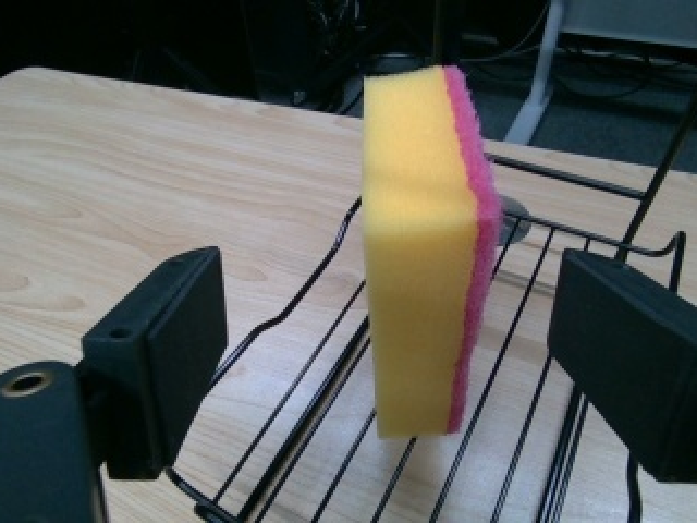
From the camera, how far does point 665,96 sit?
1.510m

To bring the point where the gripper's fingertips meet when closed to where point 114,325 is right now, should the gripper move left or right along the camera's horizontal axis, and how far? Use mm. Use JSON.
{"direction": "left", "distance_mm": 44}

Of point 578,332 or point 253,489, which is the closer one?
point 578,332

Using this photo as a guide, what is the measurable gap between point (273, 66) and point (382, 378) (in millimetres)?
1685

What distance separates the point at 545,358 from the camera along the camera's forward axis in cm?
23.2

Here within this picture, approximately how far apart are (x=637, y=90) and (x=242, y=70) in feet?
4.401

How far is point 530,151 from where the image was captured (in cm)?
34.3

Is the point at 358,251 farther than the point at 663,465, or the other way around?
the point at 358,251

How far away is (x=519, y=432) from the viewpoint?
209 mm

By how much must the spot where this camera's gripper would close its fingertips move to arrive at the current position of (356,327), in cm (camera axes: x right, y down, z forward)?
(-0.5, 2.9, 14.2)

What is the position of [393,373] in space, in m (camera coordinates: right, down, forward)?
(0.013, 0.034, 0.142)

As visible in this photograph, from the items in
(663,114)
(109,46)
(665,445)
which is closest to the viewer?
(665,445)

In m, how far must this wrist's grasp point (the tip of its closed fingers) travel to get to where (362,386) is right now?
0.131

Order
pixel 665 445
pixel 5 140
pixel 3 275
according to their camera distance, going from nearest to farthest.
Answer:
1. pixel 665 445
2. pixel 3 275
3. pixel 5 140

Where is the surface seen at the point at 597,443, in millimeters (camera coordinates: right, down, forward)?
(107, 78, 202)

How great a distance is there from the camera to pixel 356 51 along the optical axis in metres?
1.606

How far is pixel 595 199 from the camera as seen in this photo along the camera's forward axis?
1.001 feet

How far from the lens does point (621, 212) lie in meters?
0.296

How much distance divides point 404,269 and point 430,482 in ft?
0.426

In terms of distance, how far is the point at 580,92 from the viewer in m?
1.576

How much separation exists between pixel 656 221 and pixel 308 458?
0.247 m

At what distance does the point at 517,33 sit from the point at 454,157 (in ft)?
5.811

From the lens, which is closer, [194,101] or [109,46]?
[194,101]

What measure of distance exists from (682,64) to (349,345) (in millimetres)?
1797

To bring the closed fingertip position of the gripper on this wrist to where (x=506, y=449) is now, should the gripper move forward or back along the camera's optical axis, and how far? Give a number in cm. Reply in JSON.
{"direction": "forward", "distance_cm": 9.2}

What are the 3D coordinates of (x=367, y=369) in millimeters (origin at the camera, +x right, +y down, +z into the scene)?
(9, 54, 238)

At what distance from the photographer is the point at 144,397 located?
0.068 metres
